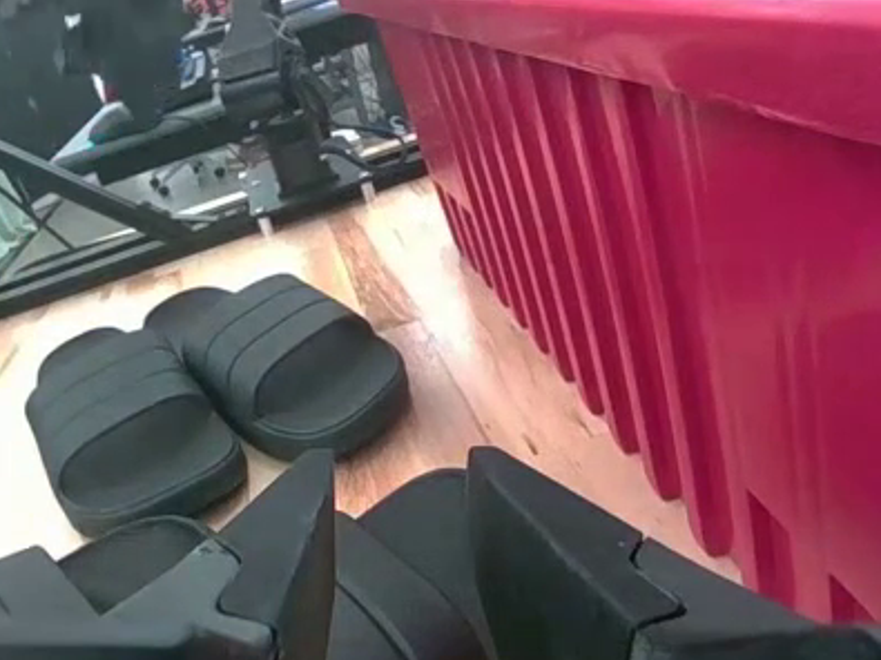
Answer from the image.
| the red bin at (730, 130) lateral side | Right. |
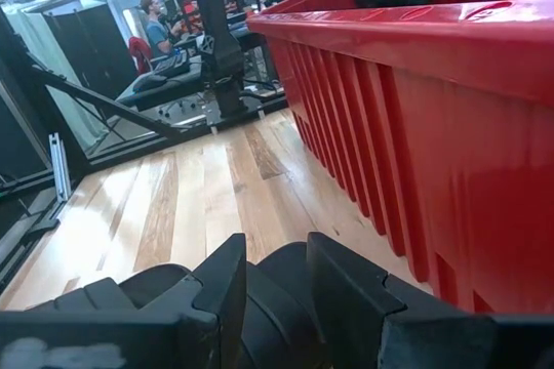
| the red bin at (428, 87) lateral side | Right. |
